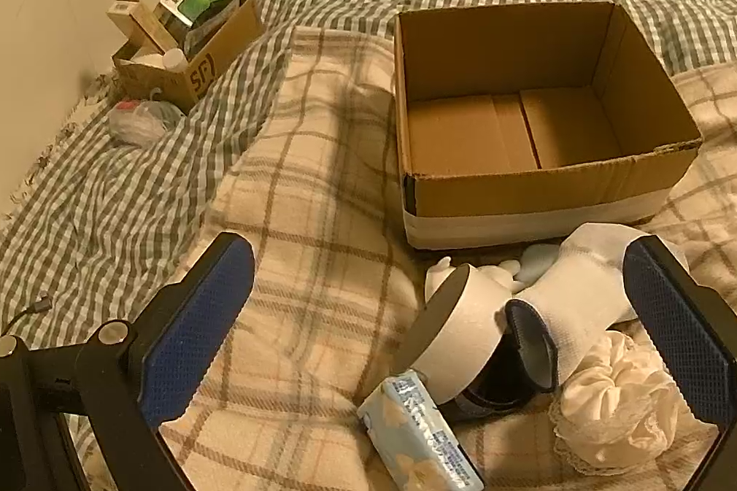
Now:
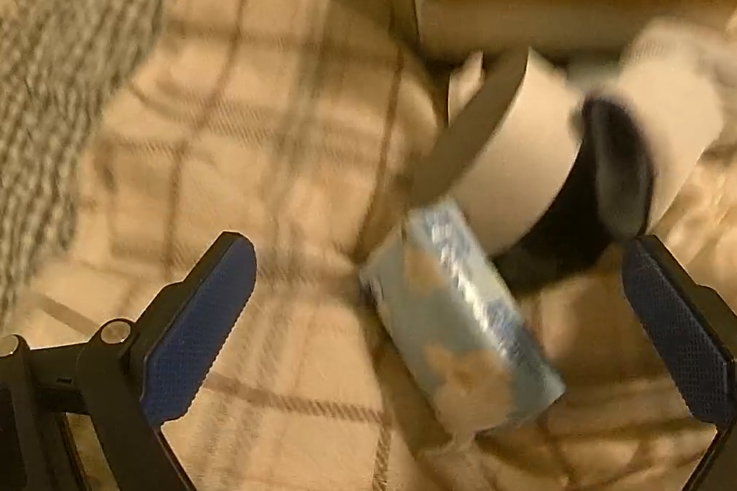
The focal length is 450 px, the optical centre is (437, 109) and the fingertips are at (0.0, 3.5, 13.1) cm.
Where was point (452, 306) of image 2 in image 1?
[411, 432]
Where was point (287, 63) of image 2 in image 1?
[304, 256]
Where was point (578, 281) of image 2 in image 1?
[512, 417]
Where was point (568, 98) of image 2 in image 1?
[501, 297]
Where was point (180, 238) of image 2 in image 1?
[232, 382]
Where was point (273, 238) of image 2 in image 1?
[297, 384]
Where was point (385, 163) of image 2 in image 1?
[378, 332]
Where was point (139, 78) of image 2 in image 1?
[187, 255]
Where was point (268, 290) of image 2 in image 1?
[294, 418]
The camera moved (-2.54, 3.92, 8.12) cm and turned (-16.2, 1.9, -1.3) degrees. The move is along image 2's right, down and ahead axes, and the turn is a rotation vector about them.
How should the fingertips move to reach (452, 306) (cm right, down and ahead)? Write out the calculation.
In image 1: (411, 432)
Lens distortion: too large to triangulate
Estimated depth: about 12.0 cm
Right of the camera: about 0.4 cm
Down from the camera: about 5.6 cm
From the fingertips = (right, down, depth) - fingertips = (0.4, 5.6, 12.0) - (0.0, 3.5, 13.1) = (0.4, 2.1, -1.1) cm
Would closing now pinch that exact spot? maybe
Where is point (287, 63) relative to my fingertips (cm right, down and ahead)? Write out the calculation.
In image 1: (304, 256)
Lens distortion: too large to triangulate
Estimated depth: about 23.5 cm
Right of the camera: about -8.2 cm
Down from the camera: about -2.5 cm
From the fingertips = (right, down, depth) - fingertips = (-8.2, -2.5, 23.5) - (0.0, 3.5, 13.1) = (-8.2, -6.0, 10.4) cm
Would closing now pinch that exact spot? no
